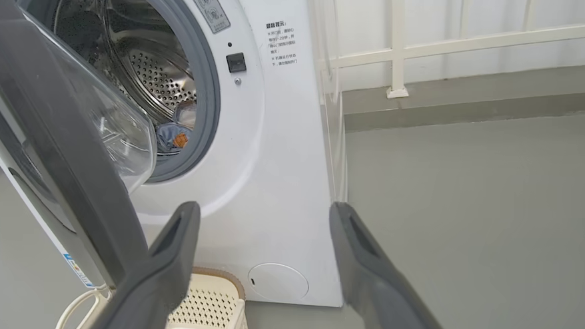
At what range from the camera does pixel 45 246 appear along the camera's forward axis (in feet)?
2.842

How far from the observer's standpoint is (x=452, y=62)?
3.858ft

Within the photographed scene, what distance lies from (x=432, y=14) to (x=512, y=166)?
0.509 metres

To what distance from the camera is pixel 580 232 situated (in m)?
0.659

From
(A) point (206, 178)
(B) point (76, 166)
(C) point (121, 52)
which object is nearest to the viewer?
(B) point (76, 166)

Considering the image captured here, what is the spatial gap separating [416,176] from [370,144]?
0.233m

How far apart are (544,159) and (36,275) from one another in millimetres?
1336

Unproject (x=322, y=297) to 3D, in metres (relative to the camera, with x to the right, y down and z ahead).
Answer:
(0.048, 0.221, 0.553)

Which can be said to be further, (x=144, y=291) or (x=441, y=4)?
(x=441, y=4)

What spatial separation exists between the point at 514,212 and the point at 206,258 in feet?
2.103

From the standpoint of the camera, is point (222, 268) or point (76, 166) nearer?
point (76, 166)

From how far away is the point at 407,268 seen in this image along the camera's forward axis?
644 mm

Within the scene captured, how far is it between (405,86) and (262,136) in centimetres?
96.0

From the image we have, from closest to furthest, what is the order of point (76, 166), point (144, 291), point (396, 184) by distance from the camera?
1. point (144, 291)
2. point (76, 166)
3. point (396, 184)

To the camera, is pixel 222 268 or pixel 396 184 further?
pixel 396 184

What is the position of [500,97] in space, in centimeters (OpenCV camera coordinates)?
(64.9, -21.0, 108.6)

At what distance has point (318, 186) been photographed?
437 mm

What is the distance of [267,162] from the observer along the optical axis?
42.9 centimetres

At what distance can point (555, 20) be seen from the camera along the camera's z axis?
1.018m

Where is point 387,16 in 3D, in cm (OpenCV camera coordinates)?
(29.5, -46.2, 104.6)

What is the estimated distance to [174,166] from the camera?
478 millimetres

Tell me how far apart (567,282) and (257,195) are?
1.737 feet

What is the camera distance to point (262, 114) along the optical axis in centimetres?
40.2
